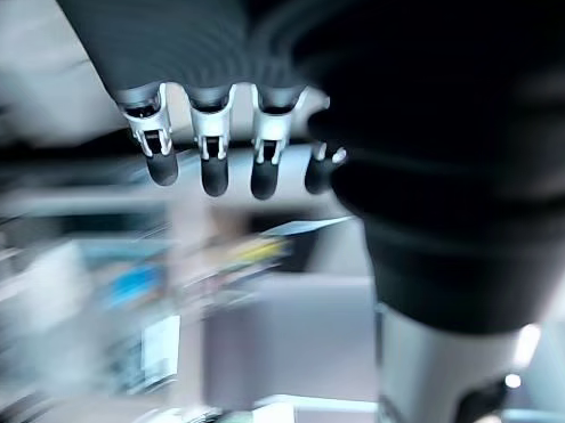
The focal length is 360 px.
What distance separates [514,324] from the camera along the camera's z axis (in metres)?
0.077

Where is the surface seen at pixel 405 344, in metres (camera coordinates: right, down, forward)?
(0.035, 0.039, 0.099)

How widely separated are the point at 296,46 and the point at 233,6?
1.59 inches

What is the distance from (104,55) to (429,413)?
0.158m

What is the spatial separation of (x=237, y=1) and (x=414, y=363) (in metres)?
0.116

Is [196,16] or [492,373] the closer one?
[492,373]

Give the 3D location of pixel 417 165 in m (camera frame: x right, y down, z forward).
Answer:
(0.026, -0.009, 0.072)

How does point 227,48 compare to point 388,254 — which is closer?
point 388,254

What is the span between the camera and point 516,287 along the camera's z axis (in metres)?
0.072

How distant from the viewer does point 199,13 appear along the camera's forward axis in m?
0.114

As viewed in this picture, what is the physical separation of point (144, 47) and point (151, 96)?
0.040 metres

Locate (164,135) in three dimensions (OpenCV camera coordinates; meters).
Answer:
(-0.069, -0.044, 0.208)

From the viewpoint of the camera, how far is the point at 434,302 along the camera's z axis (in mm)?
83

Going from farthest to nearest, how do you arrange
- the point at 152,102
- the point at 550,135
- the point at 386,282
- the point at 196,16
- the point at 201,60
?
1. the point at 152,102
2. the point at 201,60
3. the point at 196,16
4. the point at 386,282
5. the point at 550,135

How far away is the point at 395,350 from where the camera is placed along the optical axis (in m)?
0.112

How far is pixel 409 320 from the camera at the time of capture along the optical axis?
0.300 ft

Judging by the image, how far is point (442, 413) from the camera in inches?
4.31

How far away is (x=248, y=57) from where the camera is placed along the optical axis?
0.133 meters

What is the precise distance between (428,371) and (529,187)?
6.1cm

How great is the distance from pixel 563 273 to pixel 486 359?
0.030 metres

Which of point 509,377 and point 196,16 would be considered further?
point 196,16

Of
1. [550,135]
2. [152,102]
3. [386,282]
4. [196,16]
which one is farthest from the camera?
[152,102]

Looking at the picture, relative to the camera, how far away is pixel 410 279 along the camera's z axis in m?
0.082
